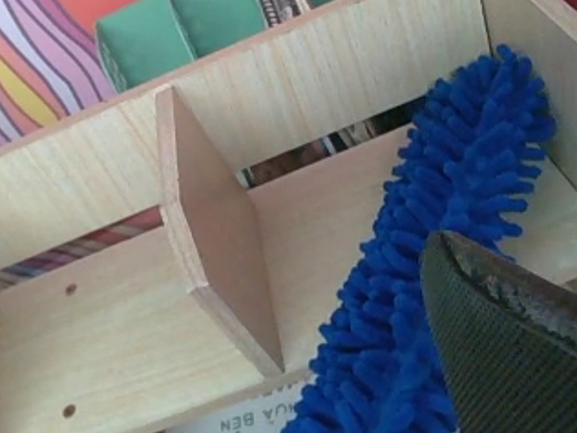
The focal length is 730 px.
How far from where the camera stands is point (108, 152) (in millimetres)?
437

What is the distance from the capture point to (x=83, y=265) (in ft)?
1.65

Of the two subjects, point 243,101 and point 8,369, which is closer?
point 243,101

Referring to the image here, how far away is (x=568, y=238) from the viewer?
1.309ft

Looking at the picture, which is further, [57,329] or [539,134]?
[57,329]

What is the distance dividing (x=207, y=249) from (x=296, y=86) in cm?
13.1

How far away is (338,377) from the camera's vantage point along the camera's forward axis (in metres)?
0.34

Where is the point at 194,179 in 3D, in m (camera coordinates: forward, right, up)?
(0.383, -0.051, 0.020)

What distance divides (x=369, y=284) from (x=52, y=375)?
21.4 cm

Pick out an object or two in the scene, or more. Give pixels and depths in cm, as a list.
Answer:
- bookshelf (77, 178): 44.5 cm

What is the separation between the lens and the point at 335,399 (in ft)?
1.08

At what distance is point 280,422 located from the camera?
51.0 centimetres

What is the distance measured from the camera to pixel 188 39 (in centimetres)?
73.4

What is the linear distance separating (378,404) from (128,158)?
0.22 m

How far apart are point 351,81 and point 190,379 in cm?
20.0

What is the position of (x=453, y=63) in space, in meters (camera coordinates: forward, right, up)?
(0.452, 0.101, 0.095)

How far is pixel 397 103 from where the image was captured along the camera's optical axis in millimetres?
465

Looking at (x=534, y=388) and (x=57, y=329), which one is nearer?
(x=534, y=388)
